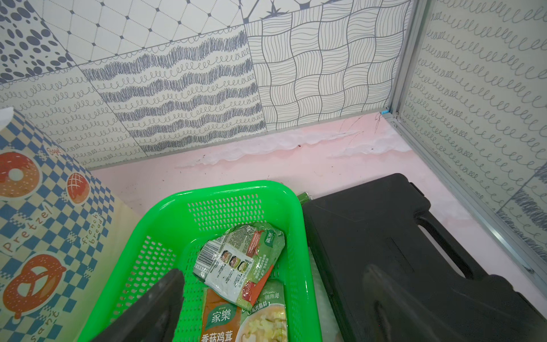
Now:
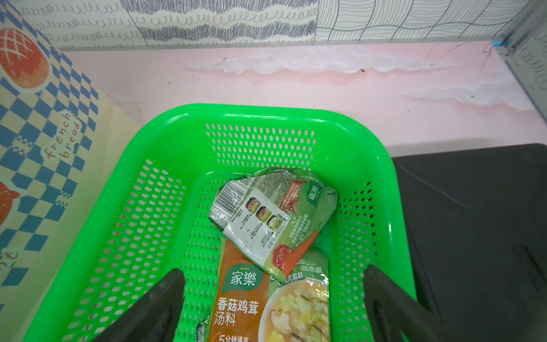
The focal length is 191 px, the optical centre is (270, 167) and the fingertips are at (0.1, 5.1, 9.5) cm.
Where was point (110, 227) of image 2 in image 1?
[121, 286]
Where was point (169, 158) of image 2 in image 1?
[162, 233]
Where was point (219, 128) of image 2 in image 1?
[196, 204]
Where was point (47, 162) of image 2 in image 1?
[82, 247]
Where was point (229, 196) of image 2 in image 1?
[208, 253]
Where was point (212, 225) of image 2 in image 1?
[196, 280]
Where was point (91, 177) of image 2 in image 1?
[106, 255]
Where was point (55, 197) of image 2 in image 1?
[84, 271]
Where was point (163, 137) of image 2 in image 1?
[158, 219]
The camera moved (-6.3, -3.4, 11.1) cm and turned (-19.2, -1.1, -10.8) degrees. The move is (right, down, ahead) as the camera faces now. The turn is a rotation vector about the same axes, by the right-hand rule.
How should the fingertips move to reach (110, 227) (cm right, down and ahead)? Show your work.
Same point in image 1: (121, 286)
Lens distortion: small, but non-square pixels can throw off triangulation
Depth ≈ 17.4 cm
Right of the camera ≈ -14.7 cm
Down from the camera ≈ 5.1 cm
From the fingertips = (right, down, depth) - fingertips = (-14.7, 5.1, 17.4) - (0.1, 5.1, 9.5) = (-14.8, 0.0, 7.9) cm
Would closing now pinch that exact spot? no
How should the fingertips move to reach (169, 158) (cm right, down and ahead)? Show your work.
Same point in image 1: (162, 233)
Lens distortion: small, but non-square pixels can throw off triangulation
Depth ≈ 23.1 cm
Right of the camera ≈ -12.3 cm
Down from the camera ≈ -0.9 cm
From the fingertips = (right, down, depth) - fingertips = (-12.3, -0.9, 23.1) - (0.1, 5.1, 9.5) = (-12.4, -6.0, 13.6) cm
Would closing now pinch that exact spot? no
